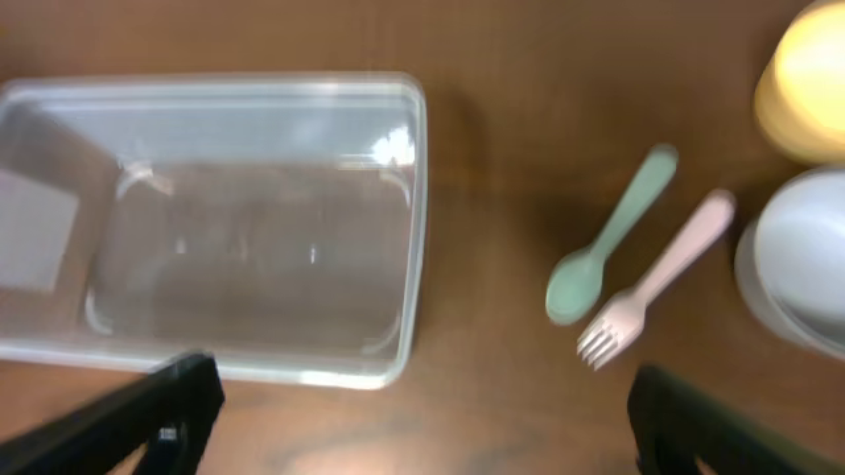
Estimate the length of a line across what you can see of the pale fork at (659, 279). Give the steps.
Actual span: about 16.3 cm
Opposite edges: (585, 359), (734, 200)
Apparent span = sqrt((734 - 585)^2 + (359 - 200)^2) = 218 px
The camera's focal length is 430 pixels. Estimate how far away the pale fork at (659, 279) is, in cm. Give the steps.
Depth = focal length * actual span / apparent span = 430 * 16.3 / 218 = 32.2 cm
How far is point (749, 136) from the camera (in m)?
0.333
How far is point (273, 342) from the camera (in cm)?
33.1
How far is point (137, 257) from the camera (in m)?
0.365
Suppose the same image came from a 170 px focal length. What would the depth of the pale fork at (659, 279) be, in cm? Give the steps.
Depth = focal length * actual span / apparent span = 170 * 16.3 / 218 = 12.7 cm
